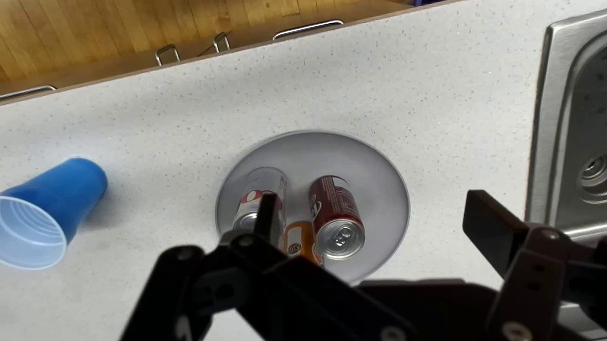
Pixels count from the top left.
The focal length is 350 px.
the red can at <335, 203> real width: 5.2 cm.
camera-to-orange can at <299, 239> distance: 45.0 cm.
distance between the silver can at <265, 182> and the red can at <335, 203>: 8.6 cm.
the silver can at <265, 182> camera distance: 40.9 cm.
